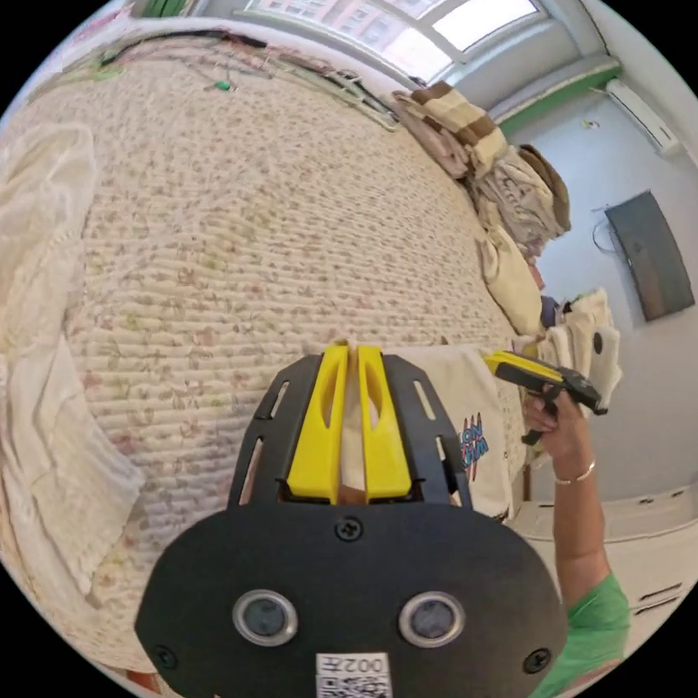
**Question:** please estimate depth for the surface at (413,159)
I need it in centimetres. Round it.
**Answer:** It's about 47 centimetres away.

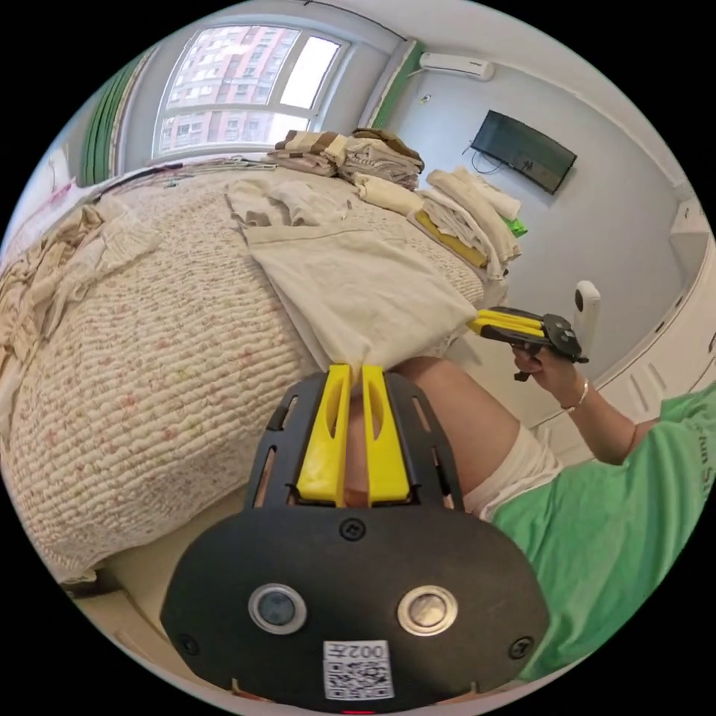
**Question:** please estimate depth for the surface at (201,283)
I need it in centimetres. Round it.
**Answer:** It's about 18 centimetres away.

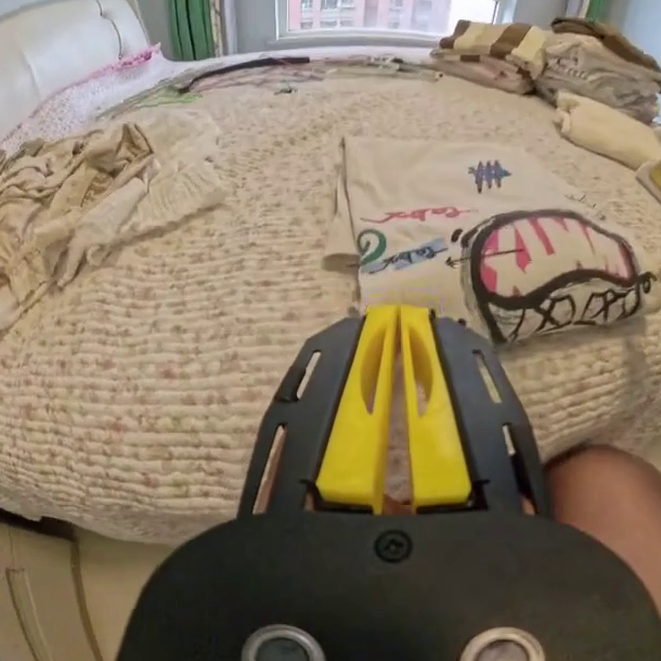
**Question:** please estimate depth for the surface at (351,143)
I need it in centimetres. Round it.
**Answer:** It's about 31 centimetres away.

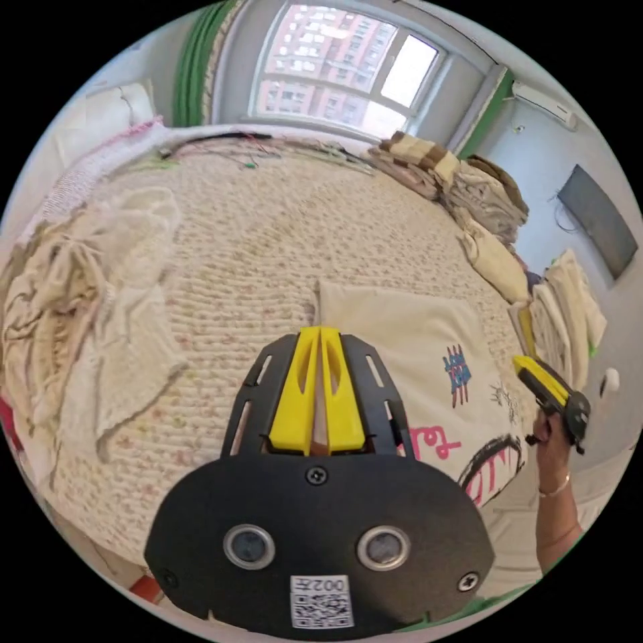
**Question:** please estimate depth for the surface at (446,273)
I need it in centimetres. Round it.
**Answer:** It's about 34 centimetres away.

